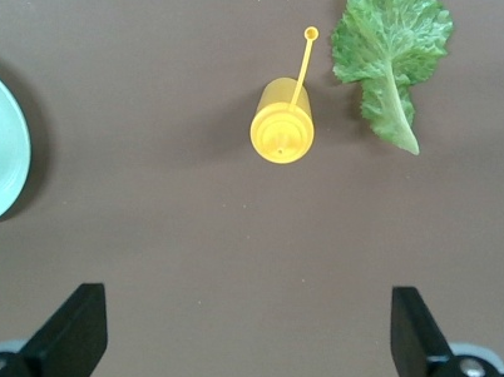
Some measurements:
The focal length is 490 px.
**Suppose someone rolled the yellow squeeze bottle at pixel (283,132) directly at the green lettuce leaf. Would it head toward the left or right of the photo?**
right

**When the green lettuce leaf is pulled away from the yellow squeeze bottle at pixel (283,132), which side of the green lettuce leaf goes first, right or left?**
right

**Using top-left origin pixel coordinates, which of the yellow squeeze bottle at pixel (283,132) or the green lettuce leaf has the maximum vertical coordinate?**
the yellow squeeze bottle

